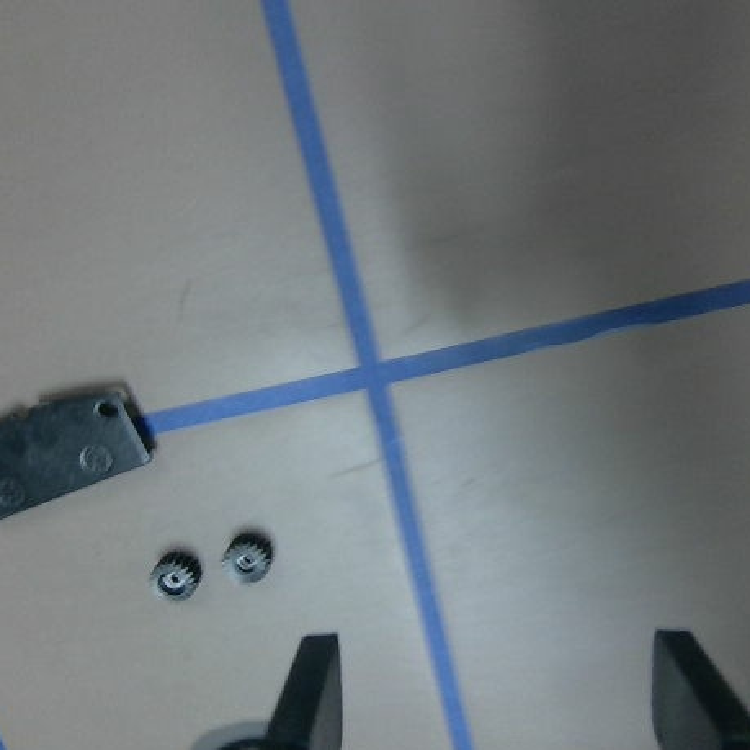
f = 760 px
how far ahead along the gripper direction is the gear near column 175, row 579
19.5 centimeters.
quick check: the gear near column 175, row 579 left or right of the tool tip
Left.
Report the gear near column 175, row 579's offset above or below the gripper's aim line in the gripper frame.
Down 5.1 centimeters.
